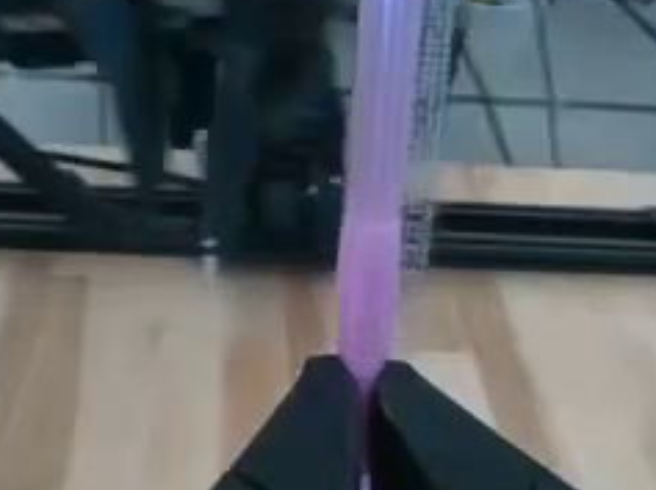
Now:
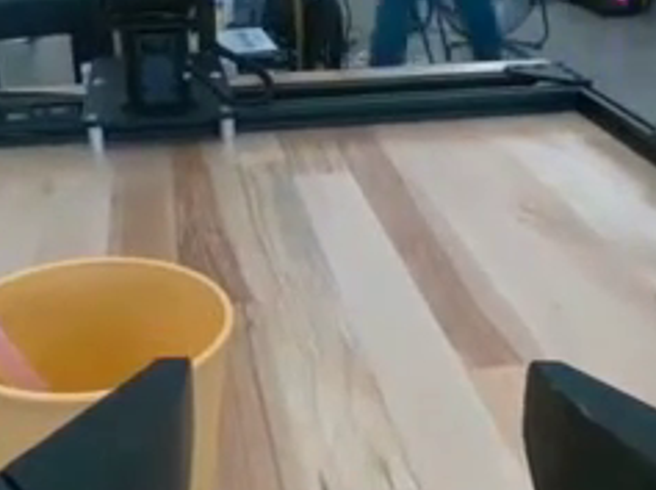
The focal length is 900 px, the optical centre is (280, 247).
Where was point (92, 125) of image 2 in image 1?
[208, 252]
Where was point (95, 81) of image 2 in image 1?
[213, 181]
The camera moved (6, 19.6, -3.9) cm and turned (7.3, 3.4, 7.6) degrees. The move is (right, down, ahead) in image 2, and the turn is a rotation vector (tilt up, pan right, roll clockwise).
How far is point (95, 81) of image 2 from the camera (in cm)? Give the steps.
Same point in image 1: (213, 181)
Lens distortion: small
Corrected for the turn = (213, 181) rotated by (-7.3, -3.4, -7.6) degrees = (159, 309)
Parallax in y = 309 - 81 = 228 px
Pixels from centre = 309 - 247 = 62 px
Depth = (focal length · move down - pixels from centre · move ahead) / parallax = (900 · 19.6 - 62 · (-3.9)) / 228 = (17640 - (-241.8)) / 228 = 17881.8 / 228 = 78.4 cm
